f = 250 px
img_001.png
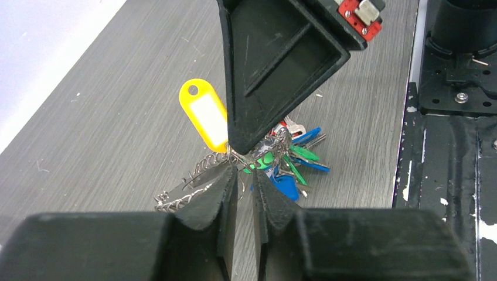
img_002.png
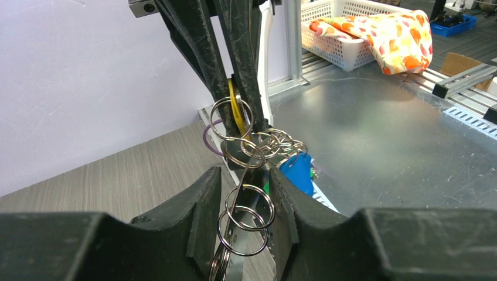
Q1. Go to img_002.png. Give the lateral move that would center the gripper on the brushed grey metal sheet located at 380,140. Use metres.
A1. 0.270 metres to the right.

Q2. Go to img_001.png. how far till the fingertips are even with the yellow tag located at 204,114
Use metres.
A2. About 0.029 metres.

